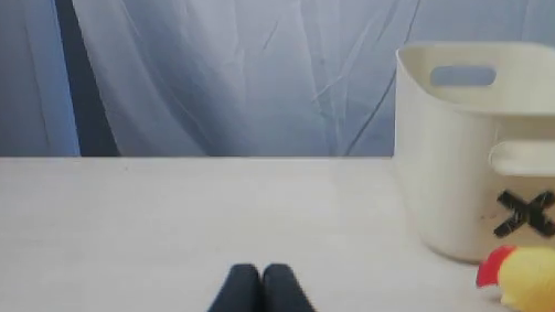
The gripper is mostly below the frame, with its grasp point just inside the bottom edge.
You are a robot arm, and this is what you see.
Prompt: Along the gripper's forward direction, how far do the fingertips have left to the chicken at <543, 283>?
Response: It's 24.1 centimetres.

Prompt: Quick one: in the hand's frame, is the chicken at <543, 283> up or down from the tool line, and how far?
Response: It's 15.5 centimetres down in the gripper's frame.

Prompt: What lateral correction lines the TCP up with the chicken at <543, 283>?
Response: Probably 20.6 centimetres to the right.

